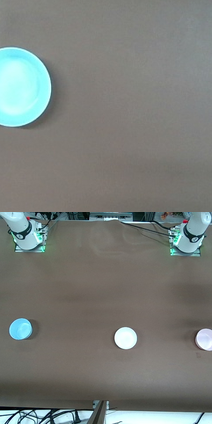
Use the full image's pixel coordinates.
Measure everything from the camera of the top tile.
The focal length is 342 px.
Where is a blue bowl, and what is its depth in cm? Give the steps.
Location: (12, 86)
Opposite edges: (12, 47), (12, 127)
Span in pixels = 127 − 47 = 80 px
Physical span ≈ 12.4 cm
Distance = focal length × physical span / span in pixels = 342 × 12.4 / 80 = 53.0 cm
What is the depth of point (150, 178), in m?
0.610
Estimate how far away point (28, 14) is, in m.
0.540
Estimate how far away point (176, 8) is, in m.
0.546
